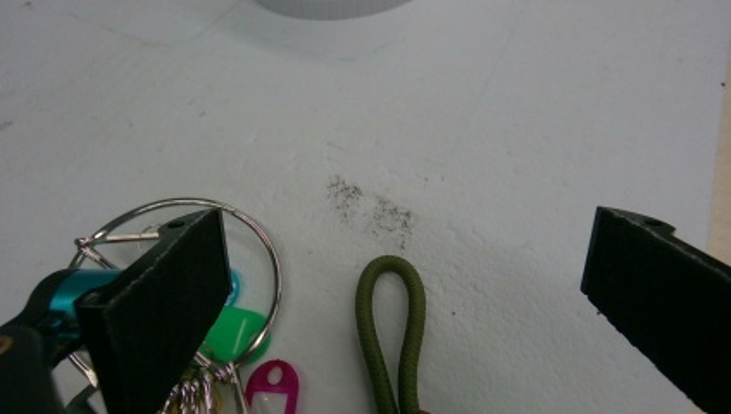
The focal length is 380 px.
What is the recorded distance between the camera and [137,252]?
0.183 meters

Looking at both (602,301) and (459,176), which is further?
(459,176)

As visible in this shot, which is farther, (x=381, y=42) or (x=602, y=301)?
(x=381, y=42)

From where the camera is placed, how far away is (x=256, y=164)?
0.678 feet

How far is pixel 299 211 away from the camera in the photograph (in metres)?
0.190

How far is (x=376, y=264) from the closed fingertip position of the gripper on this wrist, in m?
0.057

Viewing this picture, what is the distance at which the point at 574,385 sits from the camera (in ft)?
0.471

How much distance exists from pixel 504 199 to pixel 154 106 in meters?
0.217

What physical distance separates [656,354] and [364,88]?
7.75 inches

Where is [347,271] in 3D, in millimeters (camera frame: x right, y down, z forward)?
(-8, 30, 172)

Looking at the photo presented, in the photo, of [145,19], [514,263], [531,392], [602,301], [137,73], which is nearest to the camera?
[602,301]

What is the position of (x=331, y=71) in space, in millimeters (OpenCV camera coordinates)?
(-22, -87, 242)

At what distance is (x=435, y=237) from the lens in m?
0.178

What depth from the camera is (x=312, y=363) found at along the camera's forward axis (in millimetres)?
153

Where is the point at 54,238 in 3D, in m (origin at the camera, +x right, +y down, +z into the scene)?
(-0.159, 0.017, 0.190)

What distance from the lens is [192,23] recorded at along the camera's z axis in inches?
10.97

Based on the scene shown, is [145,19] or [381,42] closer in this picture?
[381,42]

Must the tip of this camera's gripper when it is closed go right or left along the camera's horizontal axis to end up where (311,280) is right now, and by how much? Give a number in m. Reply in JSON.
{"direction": "left", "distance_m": 0.033}

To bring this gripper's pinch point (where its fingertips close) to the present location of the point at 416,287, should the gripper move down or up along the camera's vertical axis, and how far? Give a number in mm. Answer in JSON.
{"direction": "down", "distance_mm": 28}

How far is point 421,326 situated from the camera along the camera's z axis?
151 mm

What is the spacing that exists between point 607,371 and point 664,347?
0.293ft

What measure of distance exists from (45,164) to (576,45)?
1.093 ft

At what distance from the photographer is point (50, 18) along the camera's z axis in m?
0.294

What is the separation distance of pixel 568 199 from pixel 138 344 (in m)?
0.187

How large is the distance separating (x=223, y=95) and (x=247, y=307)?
14.0 centimetres

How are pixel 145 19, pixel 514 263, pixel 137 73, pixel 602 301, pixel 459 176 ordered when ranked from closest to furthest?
pixel 602 301 → pixel 514 263 → pixel 459 176 → pixel 137 73 → pixel 145 19

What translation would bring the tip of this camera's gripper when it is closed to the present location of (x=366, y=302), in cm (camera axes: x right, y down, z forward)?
(-0.8, 3.4, 4.6)
